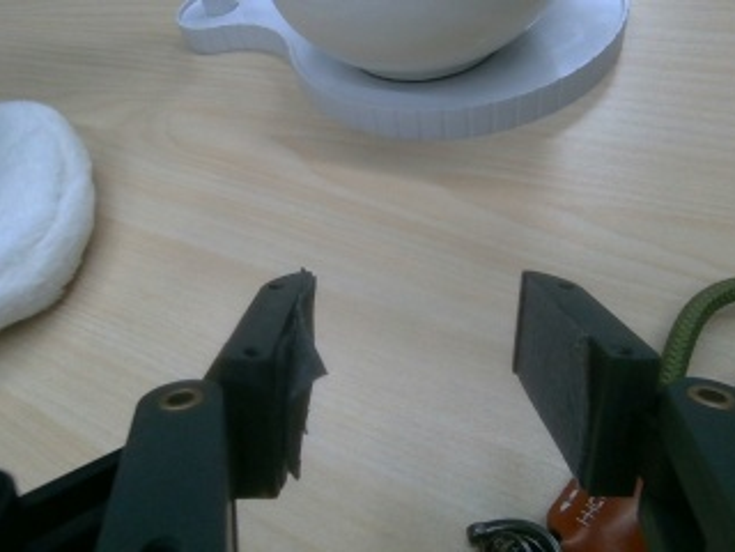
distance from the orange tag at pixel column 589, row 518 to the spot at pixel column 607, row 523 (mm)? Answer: 4 mm
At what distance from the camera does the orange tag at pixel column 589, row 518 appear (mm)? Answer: 116 mm
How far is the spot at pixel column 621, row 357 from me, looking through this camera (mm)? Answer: 68 mm
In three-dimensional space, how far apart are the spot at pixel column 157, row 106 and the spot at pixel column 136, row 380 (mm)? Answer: 168 mm
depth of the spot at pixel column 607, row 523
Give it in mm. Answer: 113 mm
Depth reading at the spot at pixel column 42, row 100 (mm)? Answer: 301 mm
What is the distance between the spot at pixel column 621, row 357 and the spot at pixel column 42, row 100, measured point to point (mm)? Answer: 349 mm
